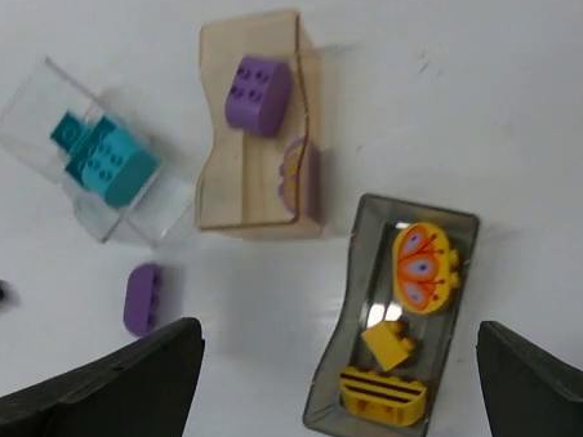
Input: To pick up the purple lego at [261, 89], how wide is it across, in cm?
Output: 4.8 centimeters.
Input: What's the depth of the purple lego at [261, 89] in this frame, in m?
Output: 0.389 meters.
